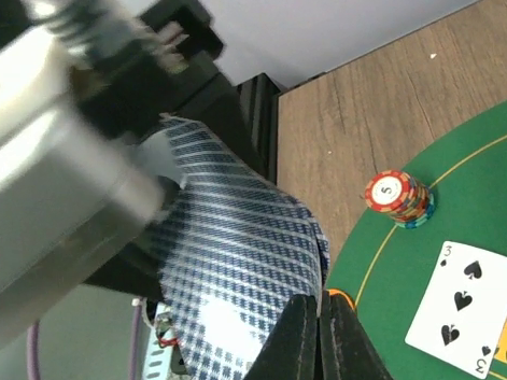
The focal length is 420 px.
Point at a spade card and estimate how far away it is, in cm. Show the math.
Location: (458, 324)
Opposite edges: (444, 360), (486, 251)
Size in the image = √((486 - 444)² + (360 - 251)²) = 117 px
Actual size ≈ 8.5 cm
Depth = focal length · actual size / size in the image = 420 · 8.5 / 117 = 30.5 cm
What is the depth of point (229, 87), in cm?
13.3
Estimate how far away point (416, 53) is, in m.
0.48
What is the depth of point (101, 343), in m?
0.49
